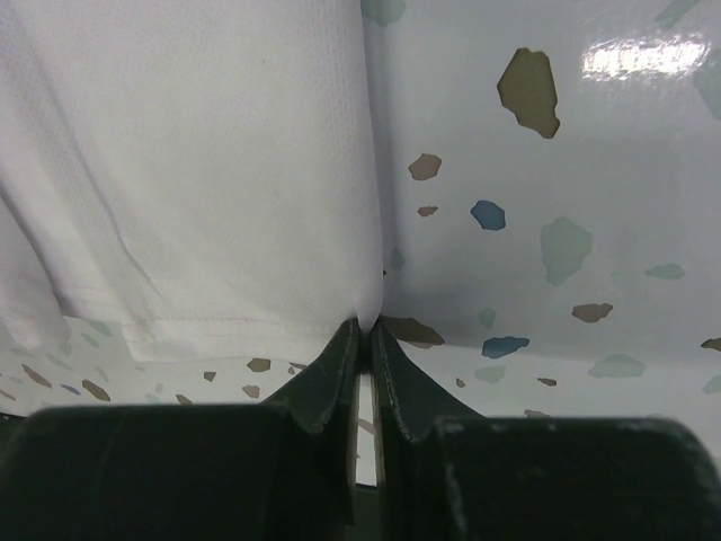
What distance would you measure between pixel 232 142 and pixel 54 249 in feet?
0.32

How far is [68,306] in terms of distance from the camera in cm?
18.4

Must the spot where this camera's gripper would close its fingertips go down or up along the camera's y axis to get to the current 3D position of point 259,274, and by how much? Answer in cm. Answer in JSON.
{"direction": "up", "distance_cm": 1.9}

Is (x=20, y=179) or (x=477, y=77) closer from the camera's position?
(x=477, y=77)

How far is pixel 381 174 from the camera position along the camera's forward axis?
113mm

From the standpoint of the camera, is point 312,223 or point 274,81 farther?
point 312,223

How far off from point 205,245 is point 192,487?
0.12m

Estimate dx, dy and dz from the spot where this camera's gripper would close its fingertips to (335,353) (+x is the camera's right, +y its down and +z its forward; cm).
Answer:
(-0.7, 0.1, -3.9)

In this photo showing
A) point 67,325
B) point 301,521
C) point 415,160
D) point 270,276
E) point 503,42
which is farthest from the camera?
point 67,325

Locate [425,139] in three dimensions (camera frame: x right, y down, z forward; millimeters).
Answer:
(13, -33, 105)

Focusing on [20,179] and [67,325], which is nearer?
[20,179]

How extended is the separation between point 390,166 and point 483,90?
2.8 centimetres

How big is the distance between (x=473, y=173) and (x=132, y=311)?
0.14 metres

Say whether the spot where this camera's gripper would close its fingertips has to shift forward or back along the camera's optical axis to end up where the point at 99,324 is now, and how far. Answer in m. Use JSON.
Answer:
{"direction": "forward", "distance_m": 0.047}

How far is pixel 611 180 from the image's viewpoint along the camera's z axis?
10.0 centimetres

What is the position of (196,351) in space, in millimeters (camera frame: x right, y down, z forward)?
(-69, 29, 177)

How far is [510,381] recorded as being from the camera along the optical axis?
0.15 meters

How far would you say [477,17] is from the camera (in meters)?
0.09

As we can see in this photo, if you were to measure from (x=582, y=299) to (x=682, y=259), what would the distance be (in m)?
0.03

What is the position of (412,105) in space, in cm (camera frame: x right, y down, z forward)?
(1.0, -3.9, 10.0)

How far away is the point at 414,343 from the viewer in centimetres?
15.2

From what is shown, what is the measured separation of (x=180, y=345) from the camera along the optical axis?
0.18 m

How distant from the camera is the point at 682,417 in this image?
0.14 metres

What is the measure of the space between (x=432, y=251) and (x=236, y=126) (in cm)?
6.2

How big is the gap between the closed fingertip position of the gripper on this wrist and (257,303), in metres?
0.04

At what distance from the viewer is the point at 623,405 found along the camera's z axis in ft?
0.48

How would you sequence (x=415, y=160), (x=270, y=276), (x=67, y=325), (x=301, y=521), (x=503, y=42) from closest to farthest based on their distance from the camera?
(x=301, y=521)
(x=503, y=42)
(x=415, y=160)
(x=270, y=276)
(x=67, y=325)
